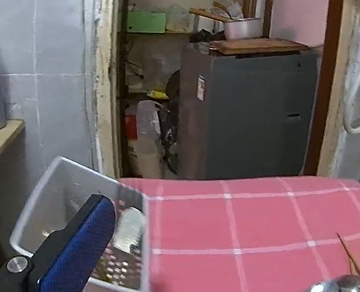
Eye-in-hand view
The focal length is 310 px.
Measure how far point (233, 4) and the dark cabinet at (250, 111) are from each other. 3.2 ft
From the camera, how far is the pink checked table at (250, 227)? 1.4 ft
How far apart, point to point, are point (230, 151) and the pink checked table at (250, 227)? 2.9 ft
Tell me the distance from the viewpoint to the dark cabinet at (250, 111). 4.1 ft
